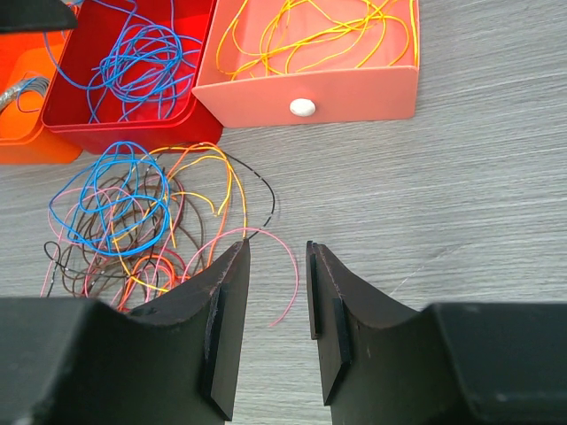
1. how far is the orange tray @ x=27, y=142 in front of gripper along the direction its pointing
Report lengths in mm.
Roughly 207 mm.
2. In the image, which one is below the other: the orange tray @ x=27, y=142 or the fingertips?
In the image, the fingertips are below the orange tray @ x=27, y=142.
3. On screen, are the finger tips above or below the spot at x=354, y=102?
In the image, the finger tips are below the spot at x=354, y=102.
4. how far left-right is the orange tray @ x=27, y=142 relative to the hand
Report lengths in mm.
Something like 272 mm left.
